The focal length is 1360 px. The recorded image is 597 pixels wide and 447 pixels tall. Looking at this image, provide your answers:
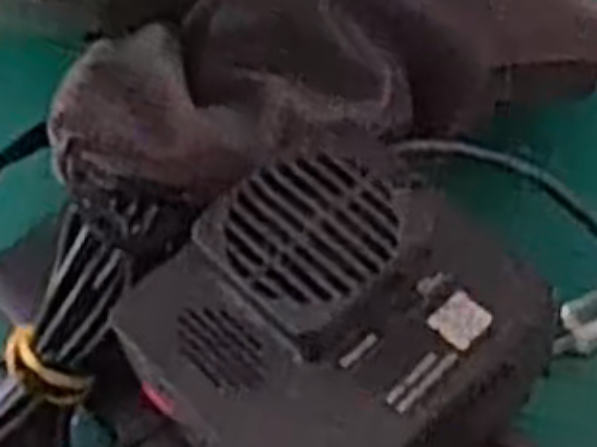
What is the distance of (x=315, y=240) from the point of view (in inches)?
11.75

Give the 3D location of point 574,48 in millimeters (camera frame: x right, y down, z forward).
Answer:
(71, -45, 344)

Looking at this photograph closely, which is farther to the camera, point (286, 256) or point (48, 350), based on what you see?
point (48, 350)

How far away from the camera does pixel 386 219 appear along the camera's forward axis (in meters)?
0.30

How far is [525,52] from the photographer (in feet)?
1.13

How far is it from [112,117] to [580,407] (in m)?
0.14

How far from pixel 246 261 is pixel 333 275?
1.9cm

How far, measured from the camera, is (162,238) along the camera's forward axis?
12.72 inches

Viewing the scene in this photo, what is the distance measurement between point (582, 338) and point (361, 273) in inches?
3.64

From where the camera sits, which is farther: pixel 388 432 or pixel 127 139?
pixel 127 139

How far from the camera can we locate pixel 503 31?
0.34 metres

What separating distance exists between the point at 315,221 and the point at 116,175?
0.176 feet

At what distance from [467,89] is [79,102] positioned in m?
0.10

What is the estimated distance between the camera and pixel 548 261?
37.5cm

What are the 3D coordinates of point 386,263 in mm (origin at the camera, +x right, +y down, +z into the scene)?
(19, 9, 294)

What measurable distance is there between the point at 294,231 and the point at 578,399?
0.10 m

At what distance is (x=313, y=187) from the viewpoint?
30.5cm

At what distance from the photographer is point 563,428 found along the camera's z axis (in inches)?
13.54

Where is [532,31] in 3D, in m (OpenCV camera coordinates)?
(0.059, -0.049, 0.342)

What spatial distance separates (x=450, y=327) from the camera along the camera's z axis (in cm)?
29.8

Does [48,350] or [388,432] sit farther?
[48,350]
